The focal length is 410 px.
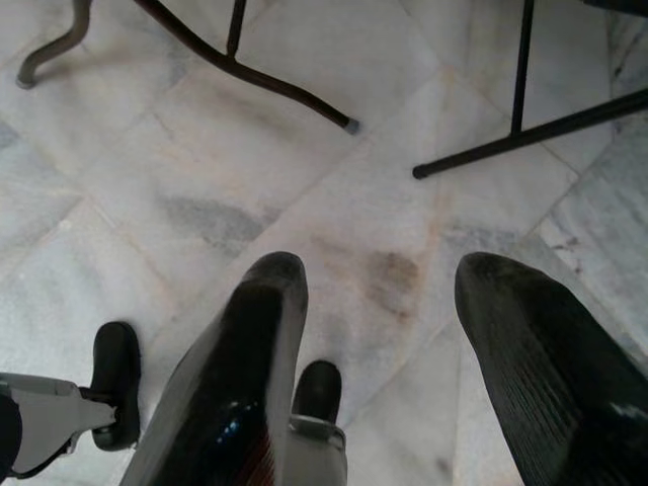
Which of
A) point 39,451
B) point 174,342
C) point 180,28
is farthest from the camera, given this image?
point 174,342

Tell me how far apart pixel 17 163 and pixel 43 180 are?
61mm

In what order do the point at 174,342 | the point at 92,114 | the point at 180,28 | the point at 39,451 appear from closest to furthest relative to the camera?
the point at 39,451 → the point at 180,28 → the point at 174,342 → the point at 92,114

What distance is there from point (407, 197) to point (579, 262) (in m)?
0.309

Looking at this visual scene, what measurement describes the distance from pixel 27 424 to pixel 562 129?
655 mm

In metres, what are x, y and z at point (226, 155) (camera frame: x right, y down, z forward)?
(-0.175, -0.154, 0.733)

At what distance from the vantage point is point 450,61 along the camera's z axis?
77.0cm

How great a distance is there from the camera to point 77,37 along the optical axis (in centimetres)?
61.3

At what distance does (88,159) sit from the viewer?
0.739 meters

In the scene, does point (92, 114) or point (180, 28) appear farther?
point (92, 114)

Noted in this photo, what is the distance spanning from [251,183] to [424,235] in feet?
1.026

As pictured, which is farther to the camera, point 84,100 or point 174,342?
point 84,100

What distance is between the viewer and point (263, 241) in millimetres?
705

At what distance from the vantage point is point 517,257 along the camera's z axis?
2.289 ft

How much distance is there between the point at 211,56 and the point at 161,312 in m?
0.410

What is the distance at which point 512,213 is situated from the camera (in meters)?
0.709

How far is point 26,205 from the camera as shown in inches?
28.61

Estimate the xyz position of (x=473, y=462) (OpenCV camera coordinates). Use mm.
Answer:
(232, 343, 641)

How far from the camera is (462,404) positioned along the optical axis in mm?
654

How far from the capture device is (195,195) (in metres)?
0.720

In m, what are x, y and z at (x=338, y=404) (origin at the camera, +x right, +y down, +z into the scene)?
(0.022, 0.253, 0.642)

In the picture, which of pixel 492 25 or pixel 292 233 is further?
pixel 492 25

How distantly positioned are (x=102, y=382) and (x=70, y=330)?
0.134m
